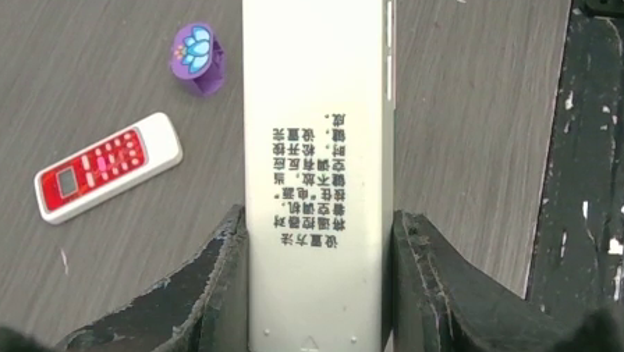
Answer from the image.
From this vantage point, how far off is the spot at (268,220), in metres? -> 0.124 m.
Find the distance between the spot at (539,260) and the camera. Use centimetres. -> 43.4 cm.
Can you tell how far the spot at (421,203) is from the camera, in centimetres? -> 47.5 cm.
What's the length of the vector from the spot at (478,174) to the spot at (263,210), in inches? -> 14.9 in.
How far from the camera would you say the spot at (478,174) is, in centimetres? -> 47.4 cm.
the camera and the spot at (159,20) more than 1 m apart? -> No.
